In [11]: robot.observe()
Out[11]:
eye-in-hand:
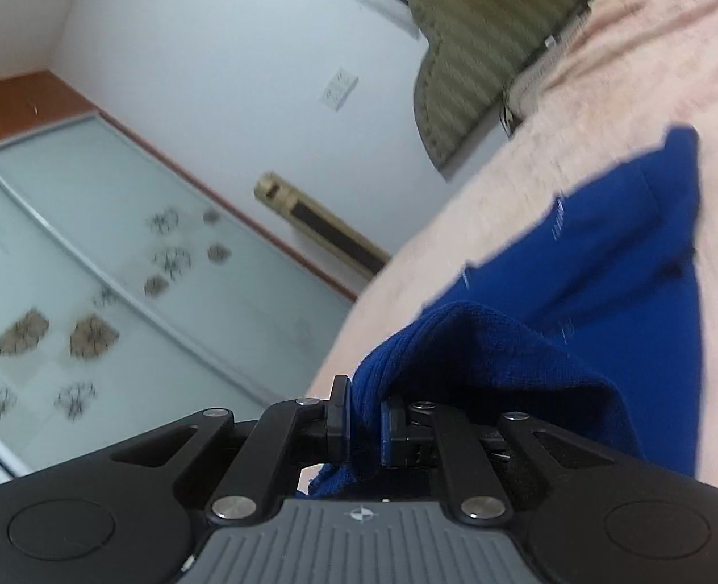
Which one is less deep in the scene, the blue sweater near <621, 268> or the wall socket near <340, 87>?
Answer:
blue sweater
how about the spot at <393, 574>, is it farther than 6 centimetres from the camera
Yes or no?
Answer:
No.
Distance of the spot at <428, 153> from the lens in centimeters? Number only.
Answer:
163
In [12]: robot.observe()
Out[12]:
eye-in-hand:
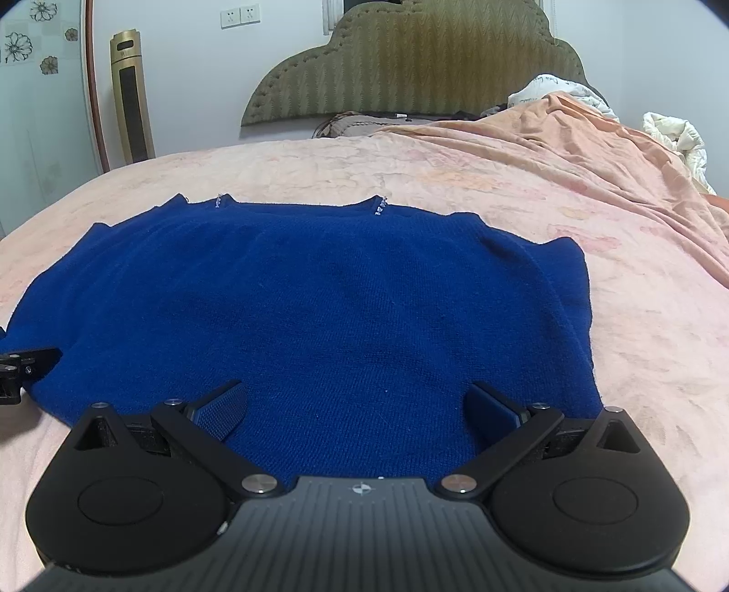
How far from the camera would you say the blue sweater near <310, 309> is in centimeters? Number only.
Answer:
18
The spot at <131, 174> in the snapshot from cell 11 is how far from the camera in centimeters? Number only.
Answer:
169
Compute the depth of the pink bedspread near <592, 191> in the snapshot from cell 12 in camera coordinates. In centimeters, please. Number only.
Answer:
36
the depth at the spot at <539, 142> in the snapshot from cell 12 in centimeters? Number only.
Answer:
53
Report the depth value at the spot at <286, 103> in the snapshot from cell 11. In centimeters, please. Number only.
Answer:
167
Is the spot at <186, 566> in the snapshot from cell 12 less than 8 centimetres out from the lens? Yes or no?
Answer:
Yes.
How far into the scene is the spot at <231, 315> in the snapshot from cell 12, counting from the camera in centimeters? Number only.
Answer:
18
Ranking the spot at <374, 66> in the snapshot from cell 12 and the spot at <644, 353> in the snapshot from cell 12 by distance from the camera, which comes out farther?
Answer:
spot at <374, 66> in the snapshot from cell 12
